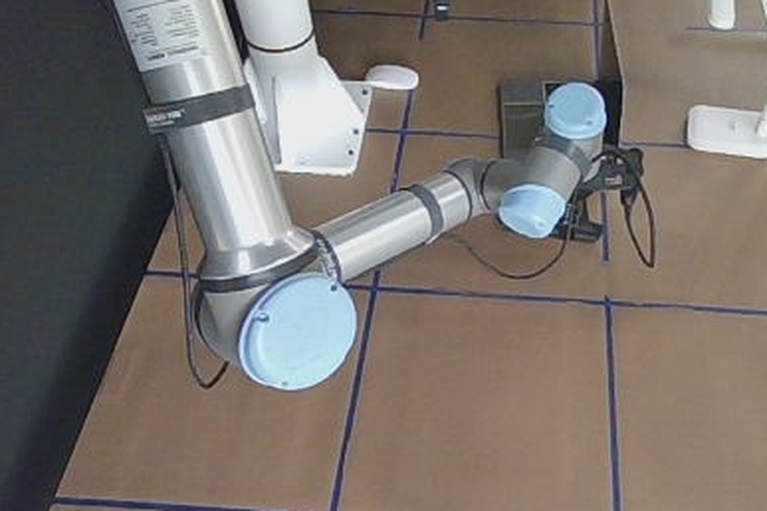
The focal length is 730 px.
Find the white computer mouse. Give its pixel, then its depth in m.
(387, 76), 1.553 m
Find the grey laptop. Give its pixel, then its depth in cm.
(522, 105), 150.9 cm
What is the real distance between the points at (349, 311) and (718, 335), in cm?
71.8
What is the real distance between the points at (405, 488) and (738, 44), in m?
1.257
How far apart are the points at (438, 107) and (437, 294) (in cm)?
48.4
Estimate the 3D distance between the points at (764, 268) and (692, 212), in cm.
16.6
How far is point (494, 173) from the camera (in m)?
0.971
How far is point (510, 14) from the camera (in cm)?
172.0
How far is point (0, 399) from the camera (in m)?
1.046
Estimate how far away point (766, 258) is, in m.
1.297
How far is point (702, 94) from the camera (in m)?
1.563
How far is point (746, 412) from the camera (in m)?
1.119
